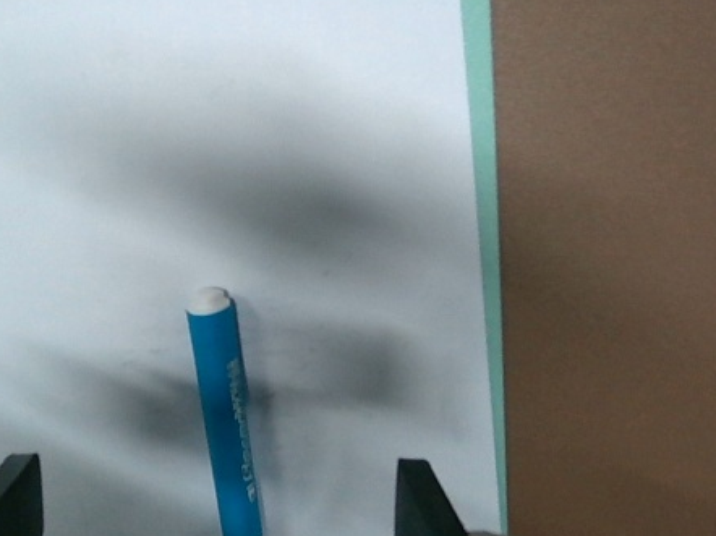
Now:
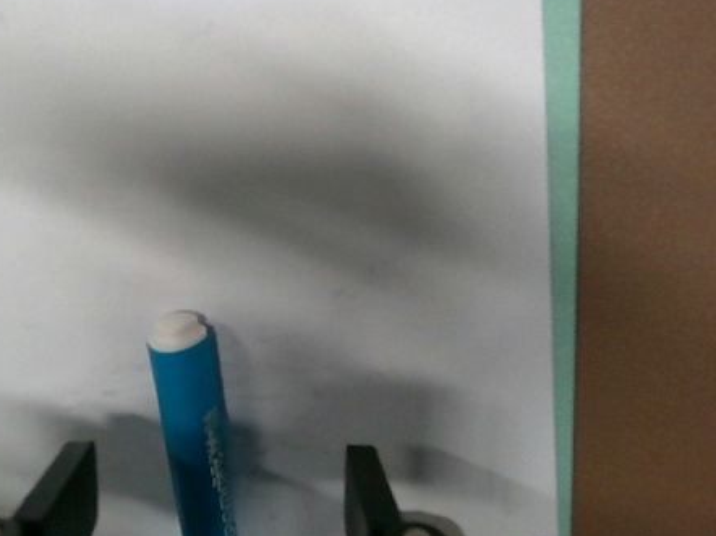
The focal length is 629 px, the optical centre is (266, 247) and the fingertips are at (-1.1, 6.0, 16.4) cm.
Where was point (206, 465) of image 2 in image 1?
[229, 402]
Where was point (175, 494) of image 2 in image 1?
[206, 428]
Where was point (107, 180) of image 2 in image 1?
[150, 191]
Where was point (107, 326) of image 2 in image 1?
[155, 298]
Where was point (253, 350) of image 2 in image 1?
[264, 316]
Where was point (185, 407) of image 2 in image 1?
[214, 358]
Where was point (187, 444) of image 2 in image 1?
[214, 387]
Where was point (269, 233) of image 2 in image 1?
[274, 230]
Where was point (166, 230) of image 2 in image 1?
[197, 227]
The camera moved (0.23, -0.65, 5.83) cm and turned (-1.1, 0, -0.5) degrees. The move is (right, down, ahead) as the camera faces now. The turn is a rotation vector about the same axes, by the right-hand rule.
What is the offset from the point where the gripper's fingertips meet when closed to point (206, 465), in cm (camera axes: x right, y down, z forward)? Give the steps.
Same point in image 1: (229, 402)
Lens distortion: small
Without the rotation = (229, 402) rotated by (1.1, 0, 0.5) degrees = (228, 389)
Shift in y = 389 - 465 = -76 px
Pixels from centre = 389 - 247 = 142 px
Depth = (focal length * move down - pixels from centre * move ahead) / shift = (629 * (-0.65) - 142 * 5.83) / (-76) = (-408.85 - 827.86) / (-76) = -1236.71 / (-76) = 16.3 cm
Right of the camera = (x - centre x) * depth / focal length = (206 - 266) * 16.3 / 629 = -1.6 cm
Down from the camera = (y - centre y) * depth / focal length = (465 - 247) * 16.3 / 629 = 5.6 cm
Offset = (right, down, depth) - fingertips = (-1.6, 5.6, 16.3) - (-1.1, 6.0, 16.4) = (-0.5, -0.4, -0.1) cm
Between the fingers? yes
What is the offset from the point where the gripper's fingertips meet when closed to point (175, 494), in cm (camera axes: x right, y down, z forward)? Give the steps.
Same point in image 1: (206, 428)
Lens distortion: small
Without the rotation = (206, 428) rotated by (1.1, 0, 0.5) degrees = (205, 414)
Shift in y = 414 - 494 = -80 px
Pixels from centre = 414 - 247 = 167 px
Depth = (focal length * move down - pixels from centre * move ahead) / shift = (629 * (-0.65) - 167 * 5.83) / (-80) = (-408.85 - 973.61) / (-80) = -1382.46 / (-80) = 17.3 cm
Right of the camera = (x - centre x) * depth / focal length = (175 - 266) * 17.3 / 629 = -2.5 cm
Down from the camera = (y - centre y) * depth / focal length = (494 - 247) * 17.3 / 629 = 6.8 cm
Offset = (right, down, depth) - fingertips = (-2.5, 6.8, 17.3) - (-1.1, 6.0, 16.4) = (-1.4, 0.8, 0.9) cm
Between the fingers? maybe
